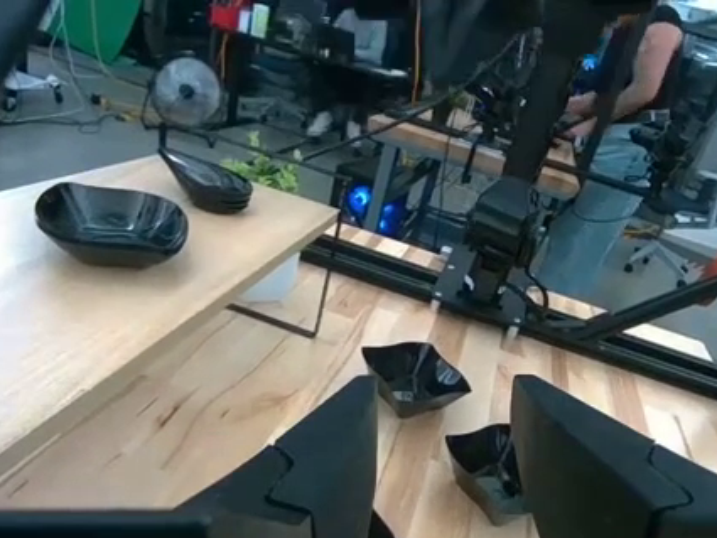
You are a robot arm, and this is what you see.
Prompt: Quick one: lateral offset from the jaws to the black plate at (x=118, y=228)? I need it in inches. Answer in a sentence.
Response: Taken left-right from the claw, the black plate at (x=118, y=228) is located 7.5 inches to the left.

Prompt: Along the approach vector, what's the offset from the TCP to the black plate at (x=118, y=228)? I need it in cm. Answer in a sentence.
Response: The forward offset of the black plate at (x=118, y=228) from the gripper's fingertips along the approach axis is 24.8 centimetres.

